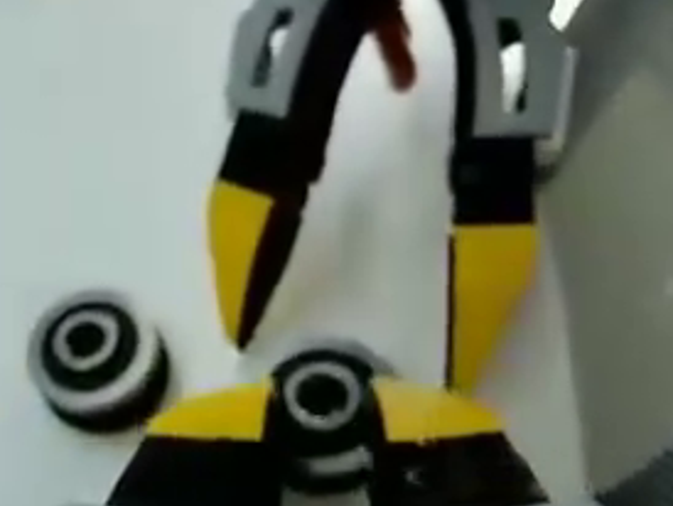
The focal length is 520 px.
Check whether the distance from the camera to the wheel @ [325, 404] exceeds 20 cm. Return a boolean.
false

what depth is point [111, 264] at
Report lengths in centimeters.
18 cm

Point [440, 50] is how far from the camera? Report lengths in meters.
0.28 m

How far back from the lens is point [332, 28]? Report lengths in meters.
0.15 m

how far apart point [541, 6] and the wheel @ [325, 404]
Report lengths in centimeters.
12 cm

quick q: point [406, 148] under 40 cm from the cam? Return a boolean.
true

